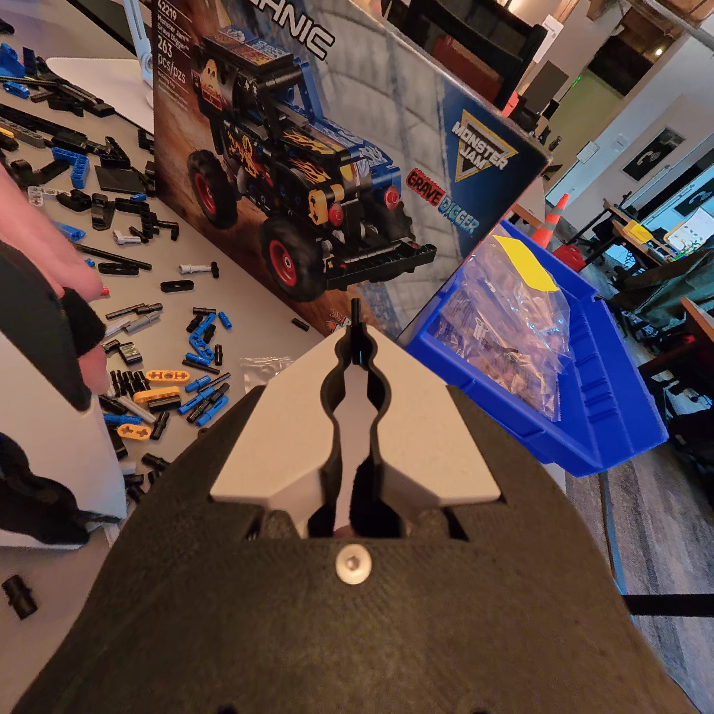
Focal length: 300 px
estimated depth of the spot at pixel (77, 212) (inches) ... 9
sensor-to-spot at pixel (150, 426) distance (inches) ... 7
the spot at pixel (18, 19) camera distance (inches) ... 14
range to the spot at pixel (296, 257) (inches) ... 10
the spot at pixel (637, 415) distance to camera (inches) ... 11
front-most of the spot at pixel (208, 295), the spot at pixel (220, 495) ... spot at pixel (220, 495)
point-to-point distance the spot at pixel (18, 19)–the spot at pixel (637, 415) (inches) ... 31
